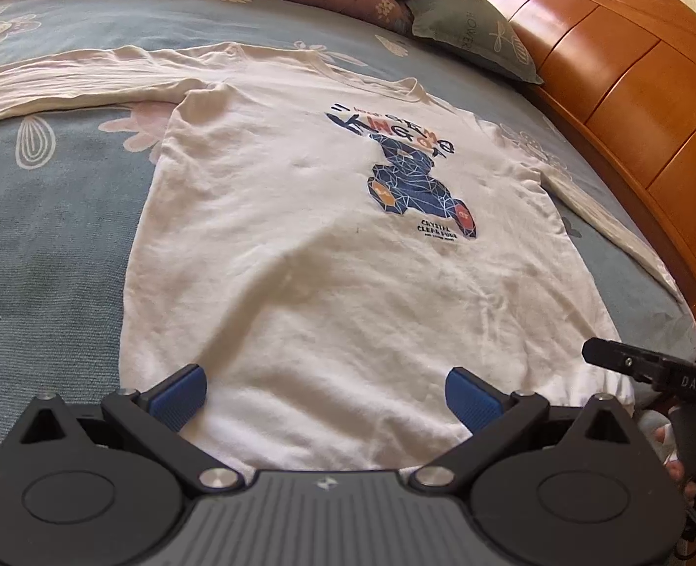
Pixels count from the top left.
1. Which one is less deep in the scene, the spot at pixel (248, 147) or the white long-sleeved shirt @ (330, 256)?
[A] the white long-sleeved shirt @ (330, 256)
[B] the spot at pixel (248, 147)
A
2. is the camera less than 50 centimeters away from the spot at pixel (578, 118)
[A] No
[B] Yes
A
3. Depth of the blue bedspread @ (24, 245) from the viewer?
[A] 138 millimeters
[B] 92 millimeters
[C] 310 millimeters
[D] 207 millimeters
A
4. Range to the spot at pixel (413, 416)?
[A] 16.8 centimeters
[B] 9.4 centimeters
A
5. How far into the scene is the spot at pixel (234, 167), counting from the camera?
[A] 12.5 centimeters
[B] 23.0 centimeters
B
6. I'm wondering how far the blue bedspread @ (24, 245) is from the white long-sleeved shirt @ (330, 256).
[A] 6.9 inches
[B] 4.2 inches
A
